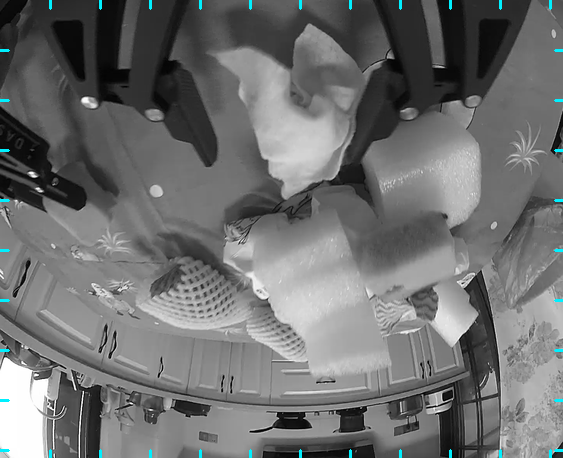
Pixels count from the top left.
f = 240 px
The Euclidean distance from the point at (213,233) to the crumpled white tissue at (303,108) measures 14.7cm.
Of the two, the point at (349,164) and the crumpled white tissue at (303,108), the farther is the point at (349,164).
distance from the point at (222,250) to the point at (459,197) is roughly 19.8cm
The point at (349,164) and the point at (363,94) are 7.6cm apart.
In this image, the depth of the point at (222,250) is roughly 22.3cm.
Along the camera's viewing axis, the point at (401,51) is 4.4cm out.
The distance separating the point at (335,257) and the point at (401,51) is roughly 9.5cm.
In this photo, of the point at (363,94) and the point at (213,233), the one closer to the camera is the point at (363,94).
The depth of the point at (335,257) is 11.7cm.
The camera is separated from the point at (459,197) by 10.9cm.
